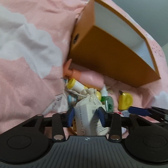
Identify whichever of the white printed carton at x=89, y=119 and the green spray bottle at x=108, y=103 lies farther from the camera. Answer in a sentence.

Of the white printed carton at x=89, y=119 and the green spray bottle at x=108, y=103, the one sitting further away is the green spray bottle.

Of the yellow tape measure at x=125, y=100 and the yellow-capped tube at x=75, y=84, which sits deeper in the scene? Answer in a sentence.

Of the two, the yellow tape measure at x=125, y=100 and the yellow-capped tube at x=75, y=84, the farther is the yellow tape measure.

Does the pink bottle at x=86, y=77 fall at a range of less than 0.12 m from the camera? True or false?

False.

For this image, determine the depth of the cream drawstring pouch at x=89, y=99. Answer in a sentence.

In camera coordinates, the cream drawstring pouch at x=89, y=99 has a depth of 0.151 m.

